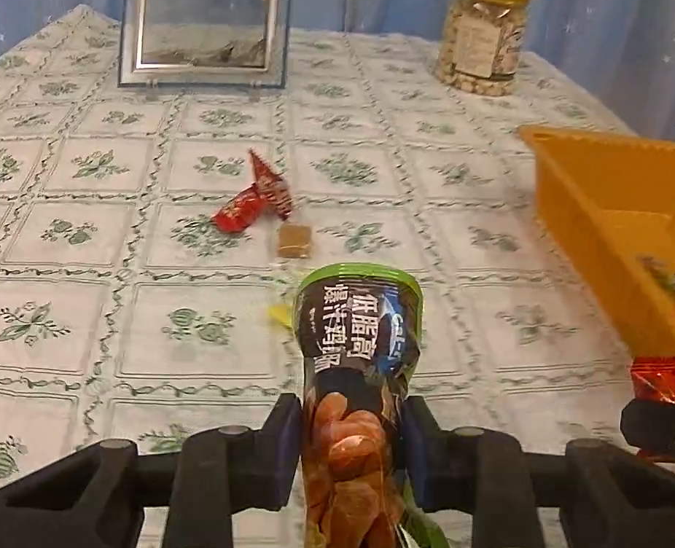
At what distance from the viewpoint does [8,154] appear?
0.40 meters

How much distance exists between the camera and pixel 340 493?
0.12 m

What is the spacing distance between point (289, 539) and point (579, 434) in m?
0.16

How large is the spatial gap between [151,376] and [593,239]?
0.28 m

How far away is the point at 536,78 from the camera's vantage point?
68.8cm

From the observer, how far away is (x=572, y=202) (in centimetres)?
34.0

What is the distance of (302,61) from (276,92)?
0.383 ft

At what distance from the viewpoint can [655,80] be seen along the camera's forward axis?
0.87 meters

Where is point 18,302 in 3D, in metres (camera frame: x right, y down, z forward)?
(-0.190, 0.017, 0.285)

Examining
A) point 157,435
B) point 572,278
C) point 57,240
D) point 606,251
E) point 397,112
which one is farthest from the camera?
point 397,112

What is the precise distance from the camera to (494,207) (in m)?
0.42

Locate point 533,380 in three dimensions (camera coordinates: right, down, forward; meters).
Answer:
(0.108, 0.059, 0.284)

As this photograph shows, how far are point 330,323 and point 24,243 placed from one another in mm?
262

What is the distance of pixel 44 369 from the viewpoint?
25.3 cm

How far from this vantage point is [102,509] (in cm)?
7.2

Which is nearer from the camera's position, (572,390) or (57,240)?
(572,390)

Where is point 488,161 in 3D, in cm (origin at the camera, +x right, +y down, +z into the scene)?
(13.5, -10.2, 47.3)

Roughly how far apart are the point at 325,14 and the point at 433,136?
15.37 inches

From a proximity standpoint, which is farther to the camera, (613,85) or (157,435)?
(613,85)

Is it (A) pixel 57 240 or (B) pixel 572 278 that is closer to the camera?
(A) pixel 57 240

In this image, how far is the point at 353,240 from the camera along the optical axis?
0.37 meters

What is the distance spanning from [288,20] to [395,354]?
445 mm

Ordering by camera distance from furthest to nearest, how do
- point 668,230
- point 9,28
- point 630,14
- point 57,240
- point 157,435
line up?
point 630,14, point 9,28, point 668,230, point 57,240, point 157,435
